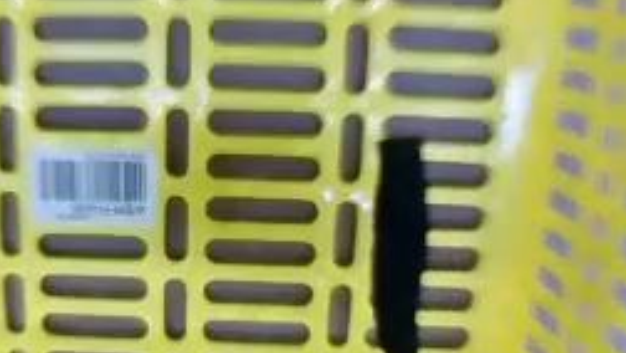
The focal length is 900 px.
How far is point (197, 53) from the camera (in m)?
0.26
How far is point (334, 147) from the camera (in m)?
0.27
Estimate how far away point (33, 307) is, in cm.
29.1
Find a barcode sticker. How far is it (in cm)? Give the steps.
Pixel: (78, 187)
Endpoints: (32, 187), (154, 190)
Apparent span = sqrt((154 - 32)**2 + (190 - 187)**2) = 122 px
Real span ~ 3.8 cm
Depth = focal length * real span / apparent span = 900 * 3.8 / 122 = 28.0 cm
